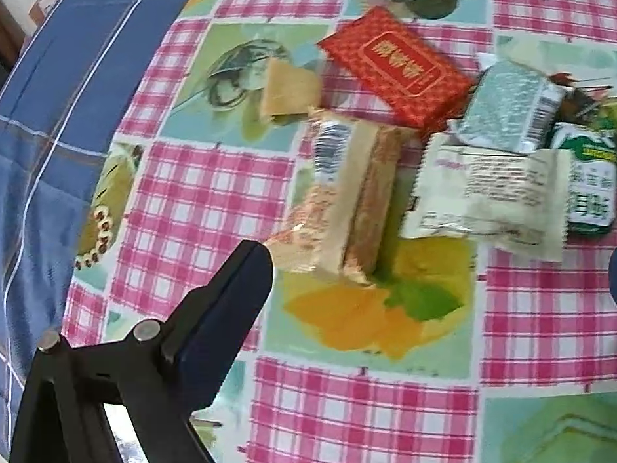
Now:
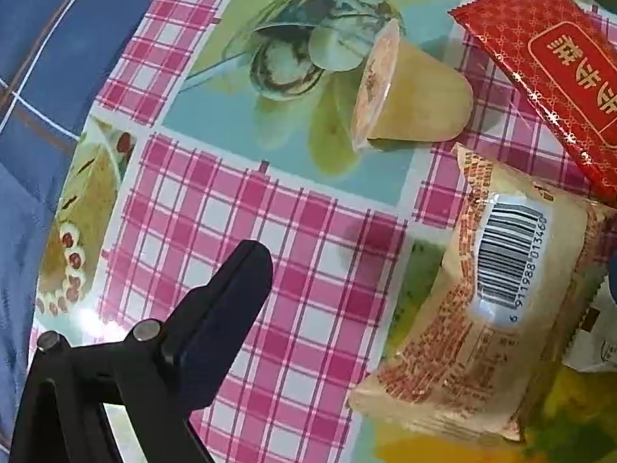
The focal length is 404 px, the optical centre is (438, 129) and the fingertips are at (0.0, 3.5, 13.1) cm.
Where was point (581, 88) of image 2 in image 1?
[393, 67]
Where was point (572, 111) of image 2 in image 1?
[386, 81]
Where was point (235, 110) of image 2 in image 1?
[201, 120]
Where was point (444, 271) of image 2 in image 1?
[312, 179]
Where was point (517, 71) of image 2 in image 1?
[351, 66]
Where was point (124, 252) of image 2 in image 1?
[138, 211]
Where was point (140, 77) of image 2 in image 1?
[144, 113]
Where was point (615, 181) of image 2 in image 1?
[417, 115]
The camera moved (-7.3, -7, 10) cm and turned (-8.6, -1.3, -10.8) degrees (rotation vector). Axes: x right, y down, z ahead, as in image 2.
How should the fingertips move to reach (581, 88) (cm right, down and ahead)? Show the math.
Match in image 1: (393, 67)
Lens distortion: small
Corrected for the turn = (393, 67) rotated by (8.6, 1.3, 10.8) degrees = (419, -3)
Parallax in x = 419 − 581 = -162 px
Pixels from centre = 419 − 438 = -19 px
Depth = (focal length × move right − pixels from centre × move ahead) / parallax = (404 × (-7.3) − (-19) × 10) / (-162) = (-2949.2 − (-190)) / (-162) = -2759.2 / (-162) = 17.0 cm
Right of the camera ≈ 6.3 cm
Down from the camera ≈ -1.8 cm
From the fingertips = (right, down, depth) − fingertips = (6.3, -1.8, 17.0) − (0.0, 3.5, 13.1) = (6.3, -5.3, 3.9) cm
Would closing now pinch that exact spot? no
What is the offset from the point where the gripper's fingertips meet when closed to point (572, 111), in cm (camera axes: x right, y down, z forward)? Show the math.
Match in image 1: (386, 81)
Lens distortion: small
Corrected for the turn = (386, 81) rotated by (8.6, 1.3, 10.8) degrees = (410, 10)
Parallax in x = 410 − 572 = -162 px
Pixels from centre = 410 − 438 = -28 px
Depth = (focal length × move right − pixels from centre × move ahead) / parallax = (404 × (-7.3) − (-28) × 10) / (-162) = (-2949.2 − (-280)) / (-162) = -2669.2 / (-162) = 16.5 cm
Right of the camera ≈ 5.7 cm
Down from the camera ≈ -0.8 cm
From the fingertips = (right, down, depth) − fingertips = (5.7, -0.8, 16.5) − (0.0, 3.5, 13.1) = (5.7, -4.3, 3.4) cm
Would closing now pinch that exact spot? no
